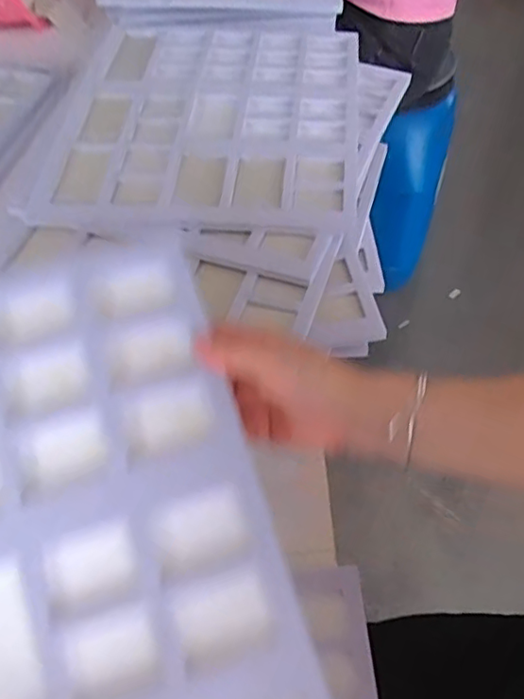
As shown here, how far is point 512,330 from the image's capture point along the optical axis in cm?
168.5

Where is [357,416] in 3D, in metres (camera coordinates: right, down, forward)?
(0.061, 0.044, 0.382)

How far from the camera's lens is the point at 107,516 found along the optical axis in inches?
13.81

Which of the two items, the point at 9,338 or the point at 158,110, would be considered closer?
the point at 9,338

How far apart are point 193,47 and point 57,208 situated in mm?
357

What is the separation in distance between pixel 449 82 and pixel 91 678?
1.411 metres

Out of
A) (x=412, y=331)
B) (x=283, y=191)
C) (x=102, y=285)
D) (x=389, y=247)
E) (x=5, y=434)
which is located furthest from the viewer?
(x=412, y=331)

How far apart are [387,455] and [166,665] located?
0.187 m

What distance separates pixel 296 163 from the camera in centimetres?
71.2

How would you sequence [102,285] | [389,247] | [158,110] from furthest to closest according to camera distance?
[389,247] > [158,110] > [102,285]

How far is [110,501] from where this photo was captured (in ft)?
1.160

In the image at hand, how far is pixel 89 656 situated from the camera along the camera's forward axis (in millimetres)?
319

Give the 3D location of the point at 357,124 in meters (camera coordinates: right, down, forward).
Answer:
(0.117, -0.262, 0.771)

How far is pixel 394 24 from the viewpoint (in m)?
1.205

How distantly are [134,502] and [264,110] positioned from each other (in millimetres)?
589

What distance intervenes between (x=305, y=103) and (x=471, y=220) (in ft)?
3.553

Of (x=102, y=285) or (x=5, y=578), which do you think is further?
(x=102, y=285)

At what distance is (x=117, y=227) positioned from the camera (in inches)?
26.60

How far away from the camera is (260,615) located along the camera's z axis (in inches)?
12.63

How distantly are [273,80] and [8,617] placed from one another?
0.726 metres

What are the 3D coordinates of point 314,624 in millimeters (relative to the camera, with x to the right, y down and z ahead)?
(43, 224, 460)

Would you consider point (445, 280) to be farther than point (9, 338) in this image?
Yes

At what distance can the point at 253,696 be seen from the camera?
0.996 feet
